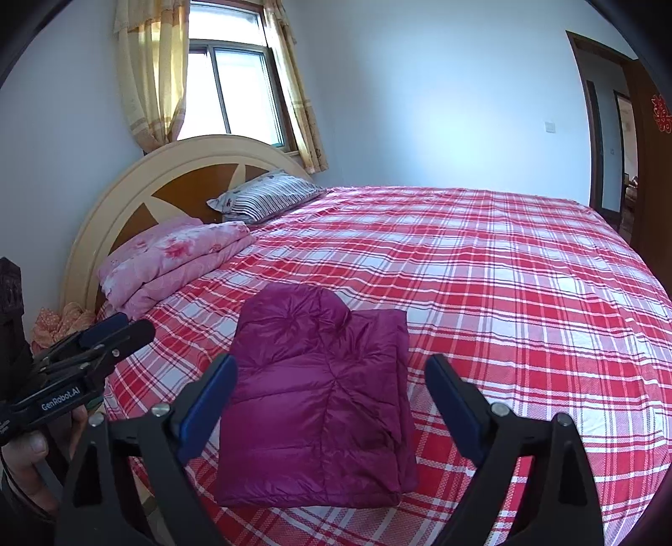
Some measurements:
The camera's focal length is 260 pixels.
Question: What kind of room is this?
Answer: It looks like a bedroom.

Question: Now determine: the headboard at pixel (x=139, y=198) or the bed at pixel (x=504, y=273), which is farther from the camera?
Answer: The headboard.

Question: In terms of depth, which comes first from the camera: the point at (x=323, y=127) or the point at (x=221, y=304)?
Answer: The point at (x=221, y=304).

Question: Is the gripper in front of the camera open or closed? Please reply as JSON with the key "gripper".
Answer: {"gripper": "open"}

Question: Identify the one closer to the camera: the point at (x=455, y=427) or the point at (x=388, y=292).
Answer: The point at (x=455, y=427).

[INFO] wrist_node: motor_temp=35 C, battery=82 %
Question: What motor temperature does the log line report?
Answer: The log line reports a motor temperature of 35 C.

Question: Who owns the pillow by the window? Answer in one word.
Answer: Unknown

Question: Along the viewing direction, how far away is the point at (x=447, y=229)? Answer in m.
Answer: 0.736 m.

